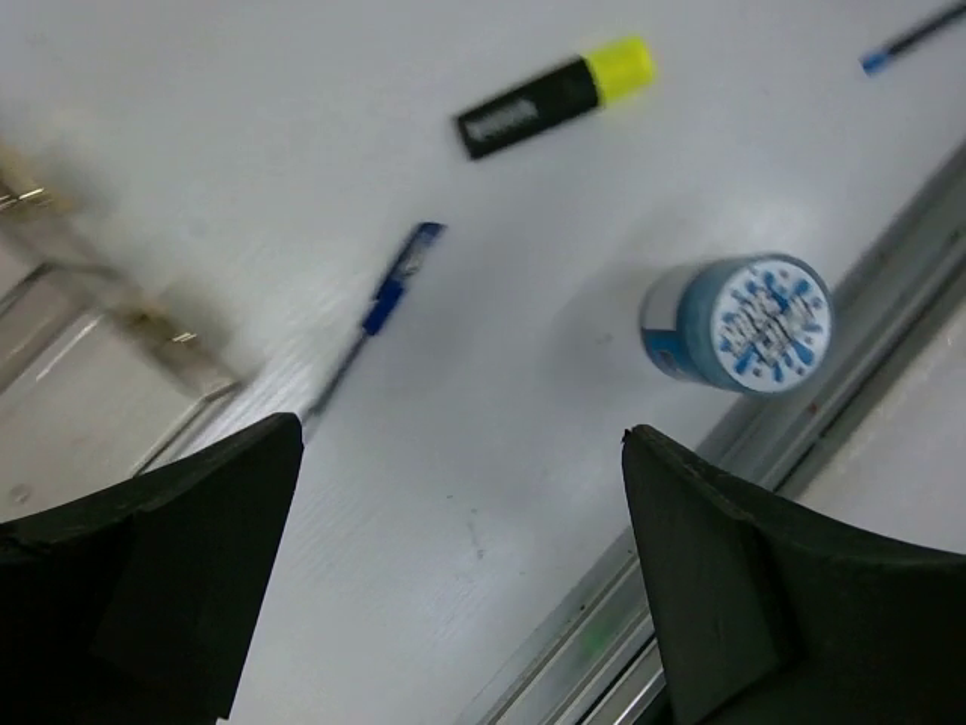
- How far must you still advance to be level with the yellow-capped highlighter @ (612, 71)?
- The yellow-capped highlighter @ (612, 71): 0.222 meters.
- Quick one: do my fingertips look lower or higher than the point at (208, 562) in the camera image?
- In the camera image, the fingertips appear higher than the point at (208, 562).
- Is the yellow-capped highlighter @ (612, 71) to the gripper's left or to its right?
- Right, that's it.
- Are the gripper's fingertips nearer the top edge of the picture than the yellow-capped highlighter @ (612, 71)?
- No.
